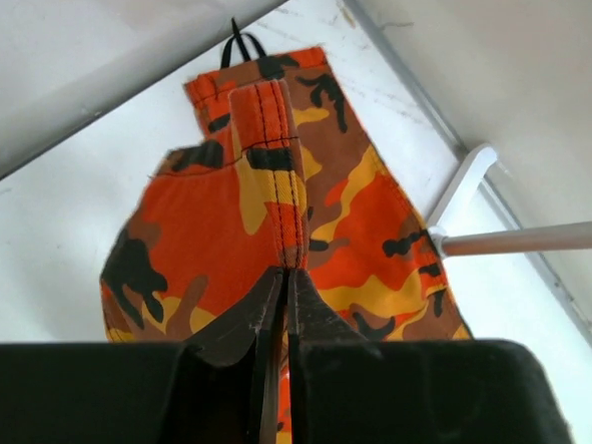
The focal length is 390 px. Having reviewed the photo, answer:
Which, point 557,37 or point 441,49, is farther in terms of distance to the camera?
point 441,49

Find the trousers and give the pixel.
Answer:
(200, 216)

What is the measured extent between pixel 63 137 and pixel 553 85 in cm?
52.7

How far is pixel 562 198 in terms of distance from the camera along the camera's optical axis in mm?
527

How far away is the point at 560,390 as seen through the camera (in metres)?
0.577

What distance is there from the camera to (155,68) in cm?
42.8

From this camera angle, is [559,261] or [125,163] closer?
[125,163]

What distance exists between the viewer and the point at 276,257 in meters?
0.138

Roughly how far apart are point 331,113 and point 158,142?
208mm

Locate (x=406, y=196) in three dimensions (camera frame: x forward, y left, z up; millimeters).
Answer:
(488, -138, 31)

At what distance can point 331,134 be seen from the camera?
1.577 feet

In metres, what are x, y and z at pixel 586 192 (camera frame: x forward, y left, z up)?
(0.497, -0.376, 0.038)

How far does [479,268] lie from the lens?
0.550 m

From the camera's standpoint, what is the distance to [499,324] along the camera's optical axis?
549mm

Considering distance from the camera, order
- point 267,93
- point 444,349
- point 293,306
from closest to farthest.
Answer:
point 444,349, point 293,306, point 267,93

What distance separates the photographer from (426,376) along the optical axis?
3.1cm

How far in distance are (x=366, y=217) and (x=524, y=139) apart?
0.242m

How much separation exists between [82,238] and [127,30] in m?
0.204
